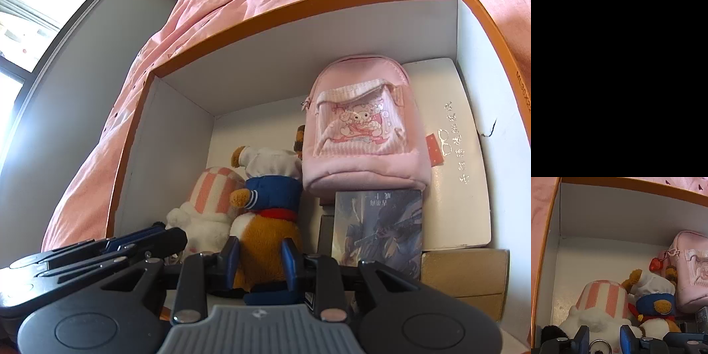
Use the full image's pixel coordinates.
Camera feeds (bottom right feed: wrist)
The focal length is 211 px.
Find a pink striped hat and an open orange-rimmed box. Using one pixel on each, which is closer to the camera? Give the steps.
Pink striped hat: pixel (601, 300), depth ~ 19.6 cm
Open orange-rimmed box: pixel (657, 187), depth ~ 22.2 cm
Depths: 19.6 < 22.2
Closer to the camera: pink striped hat
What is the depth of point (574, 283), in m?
0.264
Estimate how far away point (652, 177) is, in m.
0.357
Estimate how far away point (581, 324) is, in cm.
17.8
